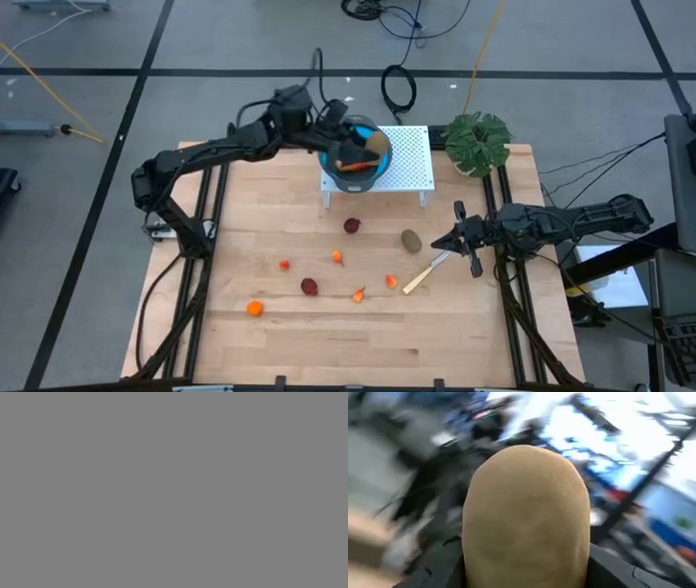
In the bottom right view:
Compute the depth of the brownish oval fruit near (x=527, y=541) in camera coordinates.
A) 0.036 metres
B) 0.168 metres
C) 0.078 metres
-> C)
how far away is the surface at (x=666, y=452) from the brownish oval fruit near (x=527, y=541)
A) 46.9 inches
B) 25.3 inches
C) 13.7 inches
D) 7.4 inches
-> B)
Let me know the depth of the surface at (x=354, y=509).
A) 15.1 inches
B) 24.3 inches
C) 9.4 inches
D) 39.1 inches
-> B)
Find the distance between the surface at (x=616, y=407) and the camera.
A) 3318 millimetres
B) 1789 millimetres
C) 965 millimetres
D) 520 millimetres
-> A)
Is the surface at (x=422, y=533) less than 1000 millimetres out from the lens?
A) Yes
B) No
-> A)
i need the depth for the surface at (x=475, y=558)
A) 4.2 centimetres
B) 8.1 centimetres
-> B)
